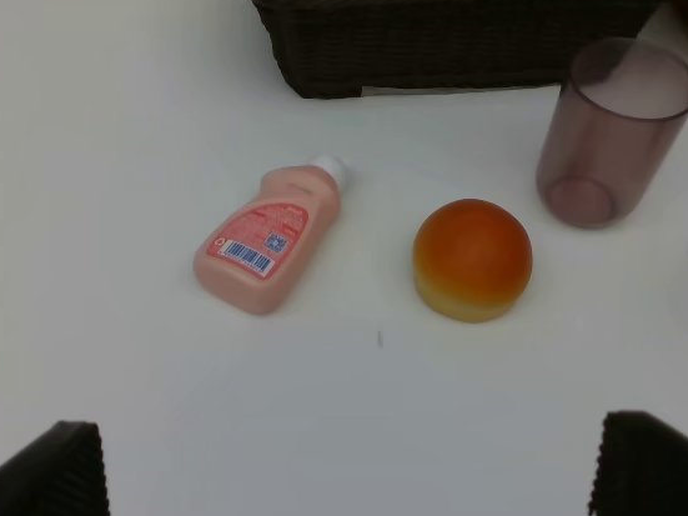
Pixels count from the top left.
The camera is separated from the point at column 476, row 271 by 412 millimetres.
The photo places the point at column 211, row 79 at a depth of 572 millimetres.
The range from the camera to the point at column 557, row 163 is 464 millimetres.
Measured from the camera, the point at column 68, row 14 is 617 millimetres away.
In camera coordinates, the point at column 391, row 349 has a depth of 427 millimetres.
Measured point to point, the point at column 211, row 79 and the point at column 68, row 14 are 147 millimetres apart.
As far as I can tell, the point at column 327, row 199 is 463 millimetres from the camera.
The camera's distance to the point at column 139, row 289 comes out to 446 millimetres.
